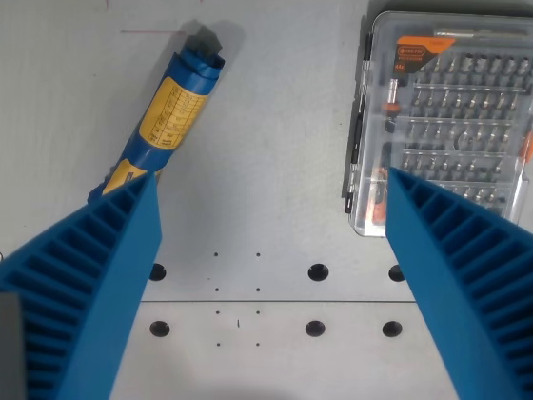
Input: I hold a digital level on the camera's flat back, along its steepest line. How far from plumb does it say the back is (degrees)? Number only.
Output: 62
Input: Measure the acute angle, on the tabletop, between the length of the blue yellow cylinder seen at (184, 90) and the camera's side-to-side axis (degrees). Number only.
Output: 57
